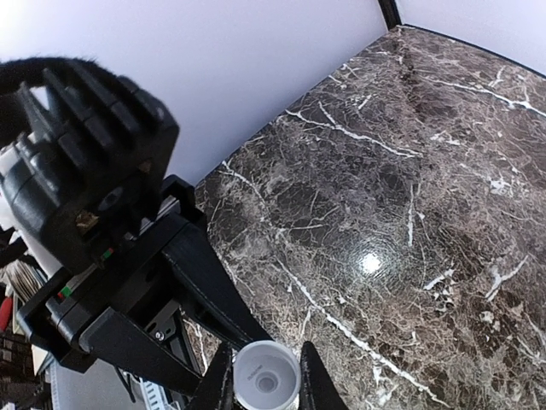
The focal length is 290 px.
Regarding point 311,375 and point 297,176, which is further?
point 297,176

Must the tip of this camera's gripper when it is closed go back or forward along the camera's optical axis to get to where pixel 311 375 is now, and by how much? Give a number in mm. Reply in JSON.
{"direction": "back", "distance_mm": 23}

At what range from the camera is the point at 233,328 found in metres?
0.108

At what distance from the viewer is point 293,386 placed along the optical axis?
84 mm

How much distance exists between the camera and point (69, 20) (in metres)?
0.327

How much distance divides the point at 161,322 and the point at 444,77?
1.715 feet

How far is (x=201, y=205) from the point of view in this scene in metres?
0.537

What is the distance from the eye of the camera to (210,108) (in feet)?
1.727

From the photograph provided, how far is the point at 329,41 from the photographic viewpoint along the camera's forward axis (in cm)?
54.4

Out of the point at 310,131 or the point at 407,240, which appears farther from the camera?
the point at 310,131

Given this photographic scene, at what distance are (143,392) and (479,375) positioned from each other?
0.463m

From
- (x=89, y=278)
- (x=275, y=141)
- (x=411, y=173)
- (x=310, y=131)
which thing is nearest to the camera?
(x=89, y=278)

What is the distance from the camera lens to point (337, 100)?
0.498m

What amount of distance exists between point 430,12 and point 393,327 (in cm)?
60.8

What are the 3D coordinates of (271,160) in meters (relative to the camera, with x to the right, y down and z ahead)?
(0.011, -0.079, 0.502)

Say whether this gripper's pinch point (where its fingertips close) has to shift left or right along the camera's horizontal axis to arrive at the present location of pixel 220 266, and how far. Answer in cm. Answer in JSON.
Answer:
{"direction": "left", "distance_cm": 1.9}

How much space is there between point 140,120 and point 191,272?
78mm

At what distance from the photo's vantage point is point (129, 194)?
0.062 metres

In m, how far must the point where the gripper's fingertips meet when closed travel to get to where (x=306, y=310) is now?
0.258

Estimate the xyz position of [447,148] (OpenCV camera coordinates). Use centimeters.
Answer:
(24.9, -7.8, 34.1)

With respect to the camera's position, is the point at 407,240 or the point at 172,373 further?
the point at 407,240

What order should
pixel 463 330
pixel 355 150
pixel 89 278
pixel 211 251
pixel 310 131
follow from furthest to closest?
pixel 310 131 → pixel 355 150 → pixel 463 330 → pixel 211 251 → pixel 89 278

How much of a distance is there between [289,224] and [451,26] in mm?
523

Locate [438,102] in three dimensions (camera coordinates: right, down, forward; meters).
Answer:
(0.270, -0.160, 0.383)

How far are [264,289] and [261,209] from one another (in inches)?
5.12

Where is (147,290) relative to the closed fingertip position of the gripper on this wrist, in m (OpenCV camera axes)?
(-0.051, -0.015, 0.021)

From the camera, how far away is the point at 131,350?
0.088 meters
